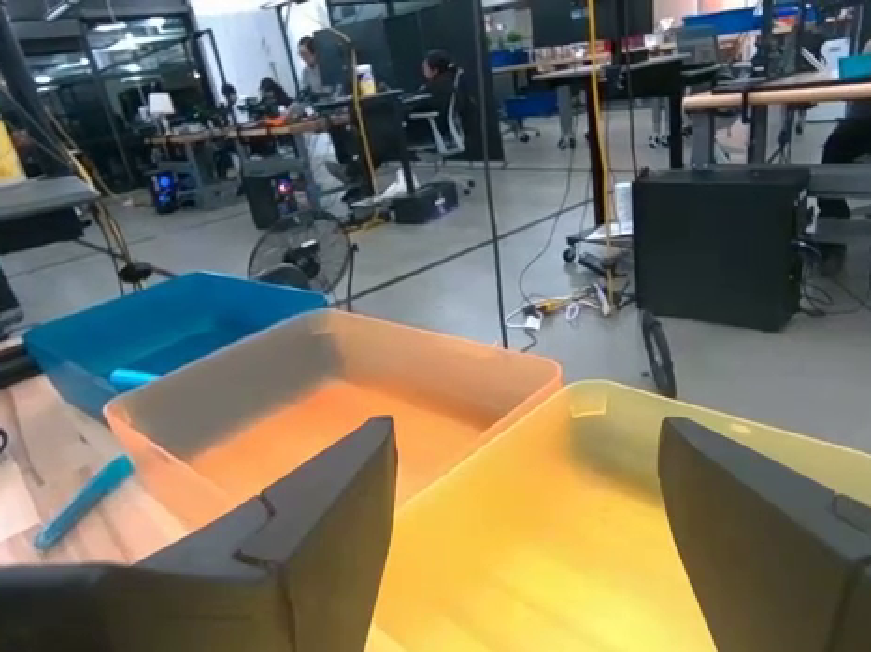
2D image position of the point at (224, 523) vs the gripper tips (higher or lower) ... lower
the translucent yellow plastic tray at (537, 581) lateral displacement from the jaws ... 2.0 cm to the right
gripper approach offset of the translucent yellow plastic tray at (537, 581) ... 14.1 cm
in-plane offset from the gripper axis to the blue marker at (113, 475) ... 27.1 cm to the left / 18.8 cm down
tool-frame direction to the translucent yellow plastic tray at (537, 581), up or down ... down
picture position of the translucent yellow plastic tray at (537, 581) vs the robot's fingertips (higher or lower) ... lower
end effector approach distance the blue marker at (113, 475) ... 27.5 cm
